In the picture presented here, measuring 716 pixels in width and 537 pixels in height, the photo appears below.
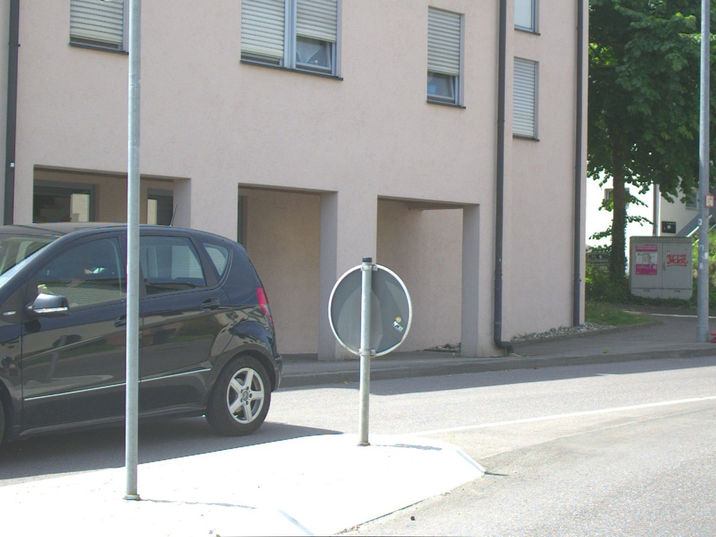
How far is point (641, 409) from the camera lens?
557 inches

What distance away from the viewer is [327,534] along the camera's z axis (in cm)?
776

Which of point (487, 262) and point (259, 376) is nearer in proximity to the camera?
point (259, 376)

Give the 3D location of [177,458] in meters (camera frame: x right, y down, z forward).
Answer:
(-1.22, 1.28, 10.35)

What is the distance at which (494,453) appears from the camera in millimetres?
11002

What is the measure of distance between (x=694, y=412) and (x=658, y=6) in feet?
57.6

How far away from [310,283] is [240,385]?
36.0 feet

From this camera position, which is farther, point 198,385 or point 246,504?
point 198,385

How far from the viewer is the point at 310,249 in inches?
875

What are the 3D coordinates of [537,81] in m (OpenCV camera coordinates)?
(3.08, -3.19, 26.35)

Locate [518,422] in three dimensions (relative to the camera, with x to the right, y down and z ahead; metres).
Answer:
(1.36, 1.29, 12.98)

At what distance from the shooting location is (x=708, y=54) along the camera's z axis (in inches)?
1123

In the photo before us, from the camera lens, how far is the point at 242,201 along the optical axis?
18.8 m

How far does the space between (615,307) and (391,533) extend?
77.4ft

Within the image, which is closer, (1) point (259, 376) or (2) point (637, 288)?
(1) point (259, 376)

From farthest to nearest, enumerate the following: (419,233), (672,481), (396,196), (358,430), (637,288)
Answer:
1. (637,288)
2. (419,233)
3. (396,196)
4. (358,430)
5. (672,481)

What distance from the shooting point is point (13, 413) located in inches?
382

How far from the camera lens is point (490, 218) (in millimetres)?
22605

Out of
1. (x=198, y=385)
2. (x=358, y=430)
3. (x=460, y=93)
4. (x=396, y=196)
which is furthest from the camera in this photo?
(x=460, y=93)

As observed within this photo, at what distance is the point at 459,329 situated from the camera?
973 inches

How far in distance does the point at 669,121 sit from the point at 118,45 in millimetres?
15050

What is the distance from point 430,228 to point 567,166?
12.9 feet

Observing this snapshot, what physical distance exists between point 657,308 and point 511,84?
12741mm
